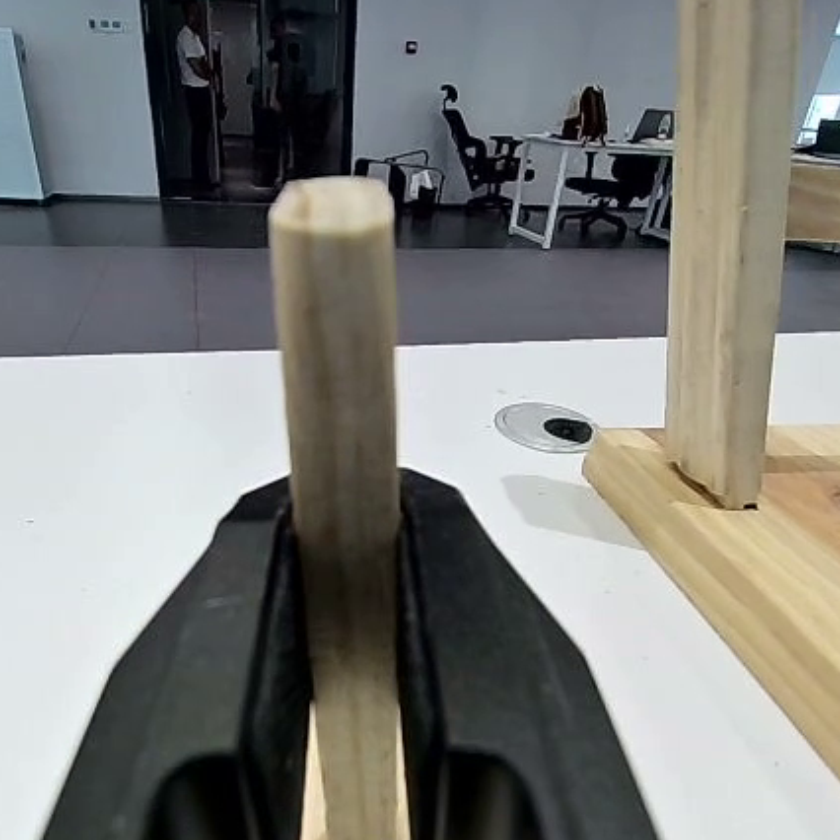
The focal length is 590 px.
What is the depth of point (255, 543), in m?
0.07
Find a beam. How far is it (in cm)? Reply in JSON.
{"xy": [740, 22], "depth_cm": 15.9}
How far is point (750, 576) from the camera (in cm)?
18.7
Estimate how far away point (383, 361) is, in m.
0.06
